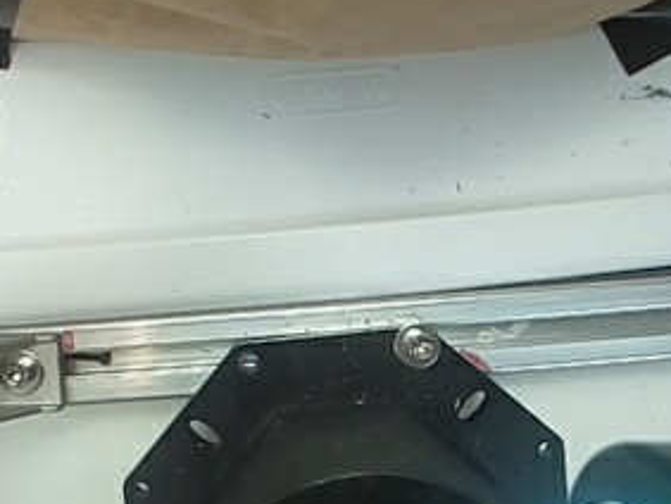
Q: What distance separates the spot seen at column 358, row 172 from the camera, in centimeters?
A: 28.5 centimeters
Q: Where along the depth axis is the aluminium rail seen at column 524, row 331, counting from the camera, in centimeters?
A: 29.5 centimeters
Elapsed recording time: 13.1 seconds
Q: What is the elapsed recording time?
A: The elapsed recording time is 13.1 seconds.
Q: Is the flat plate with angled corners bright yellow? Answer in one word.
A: No
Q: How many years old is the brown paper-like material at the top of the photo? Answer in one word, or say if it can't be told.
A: Unknown
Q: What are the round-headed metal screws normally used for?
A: They are normally used to fasten parts together.
Q: What depth does the camera see the spot at pixel column 584, row 219 at, in centimeters?
A: 29.1 centimeters
